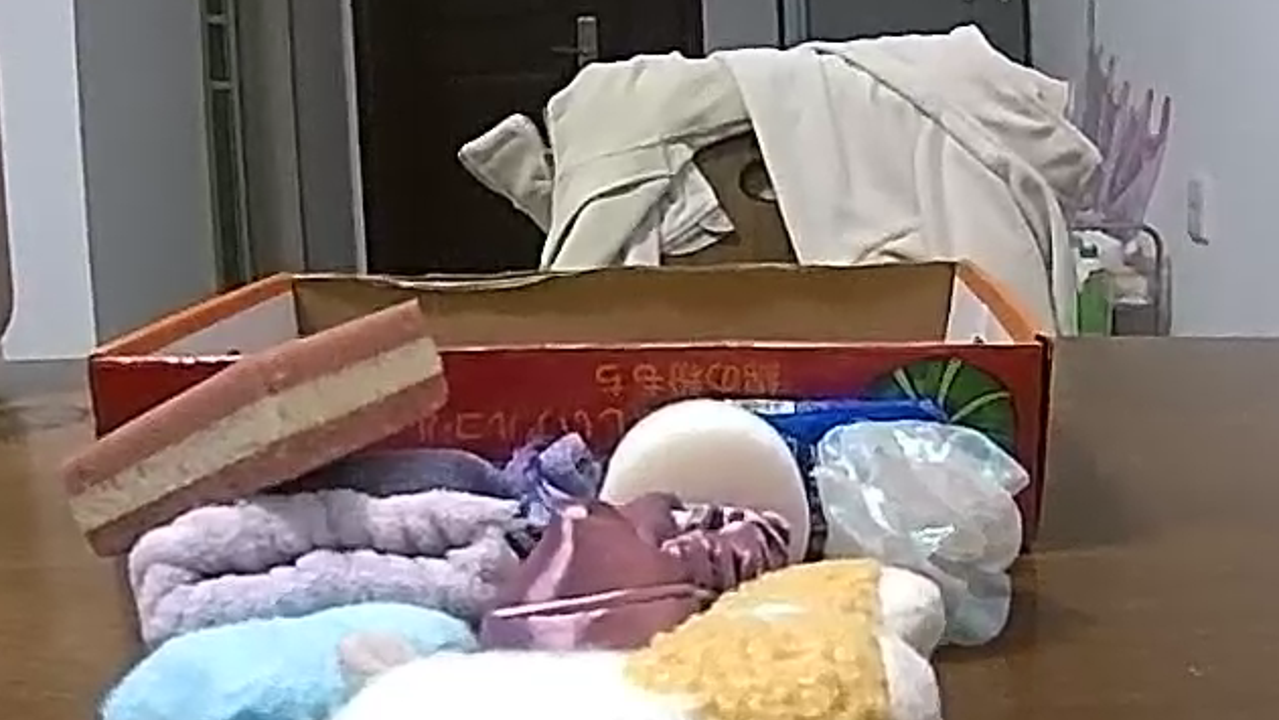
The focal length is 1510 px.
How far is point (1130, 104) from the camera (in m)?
2.344
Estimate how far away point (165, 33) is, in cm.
342.7
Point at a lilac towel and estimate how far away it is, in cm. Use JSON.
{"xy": [296, 550], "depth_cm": 38.9}
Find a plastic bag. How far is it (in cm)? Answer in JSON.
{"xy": [905, 495], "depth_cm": 39.7}
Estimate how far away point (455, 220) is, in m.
5.099
